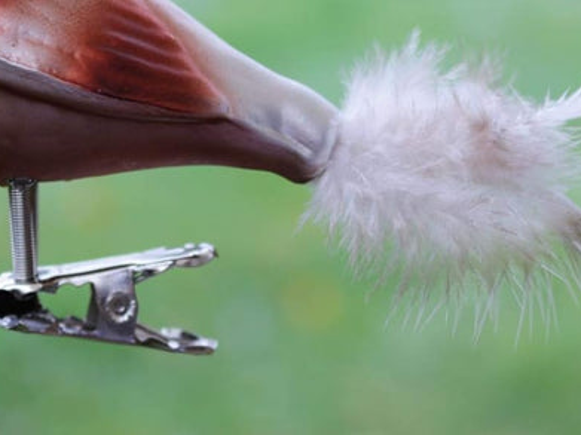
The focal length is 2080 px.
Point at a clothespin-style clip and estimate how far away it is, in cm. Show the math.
Position in the image: (100, 281)
Endpoints: (14, 257), (216, 343)
Size in the image = sqrt((216 - 14)**2 + (343 - 257)**2) = 220 px
True size ~ 3.5 cm
Depth = focal length * true size / size in the image = 2080 * 3.5 / 220 = 33.1 cm
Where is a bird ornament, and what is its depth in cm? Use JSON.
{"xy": [141, 69], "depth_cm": 32.1}
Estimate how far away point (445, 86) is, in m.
0.335
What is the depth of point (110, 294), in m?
0.332
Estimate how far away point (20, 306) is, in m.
0.328
